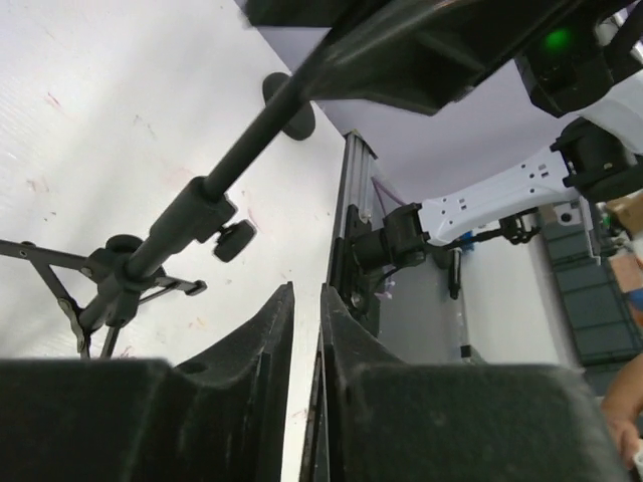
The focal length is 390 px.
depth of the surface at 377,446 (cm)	3.2
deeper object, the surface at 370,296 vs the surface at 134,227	surface at 370,296
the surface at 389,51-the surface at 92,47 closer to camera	surface at 389,51
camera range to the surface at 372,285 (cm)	67.6
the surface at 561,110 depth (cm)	25.9
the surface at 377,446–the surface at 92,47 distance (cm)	46.8
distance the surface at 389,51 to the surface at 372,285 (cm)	58.1
